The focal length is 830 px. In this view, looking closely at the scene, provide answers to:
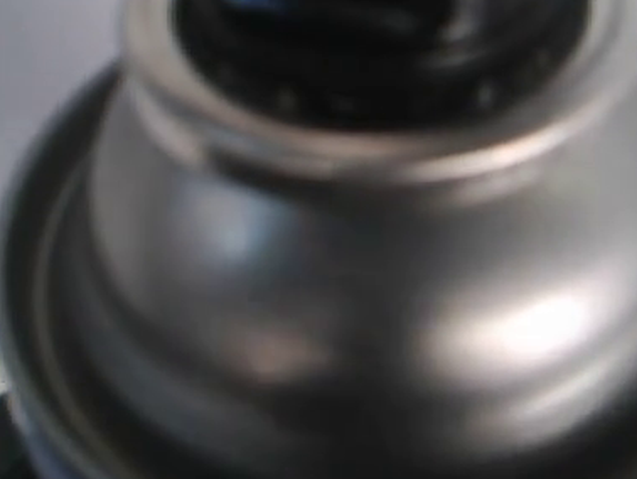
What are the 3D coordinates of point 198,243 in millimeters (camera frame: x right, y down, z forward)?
(-10, 0, 70)

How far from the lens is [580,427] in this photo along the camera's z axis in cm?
6.9

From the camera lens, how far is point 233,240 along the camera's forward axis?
0.225ft

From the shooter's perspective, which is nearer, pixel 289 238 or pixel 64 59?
pixel 289 238

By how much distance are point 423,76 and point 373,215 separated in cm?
1.2

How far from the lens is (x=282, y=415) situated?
0.227 feet

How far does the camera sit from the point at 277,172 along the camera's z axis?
0.213 feet

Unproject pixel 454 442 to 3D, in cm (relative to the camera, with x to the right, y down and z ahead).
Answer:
(1.1, 1.6, 6.7)

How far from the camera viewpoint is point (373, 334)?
0.067 metres

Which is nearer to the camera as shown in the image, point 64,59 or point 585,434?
point 585,434

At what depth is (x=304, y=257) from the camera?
0.220ft

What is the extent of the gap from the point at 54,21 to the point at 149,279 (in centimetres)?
10.8

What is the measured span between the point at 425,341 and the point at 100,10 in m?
0.125

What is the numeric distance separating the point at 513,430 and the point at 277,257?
2.4 centimetres

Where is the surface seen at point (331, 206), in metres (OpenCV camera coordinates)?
(0.001, -0.003, 0.065)

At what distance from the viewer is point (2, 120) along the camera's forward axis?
164mm

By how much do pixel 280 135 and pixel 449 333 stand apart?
2.1 cm

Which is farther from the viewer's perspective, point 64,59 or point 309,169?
point 64,59

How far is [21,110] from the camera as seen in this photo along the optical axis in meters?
0.165

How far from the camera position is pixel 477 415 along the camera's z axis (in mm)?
67
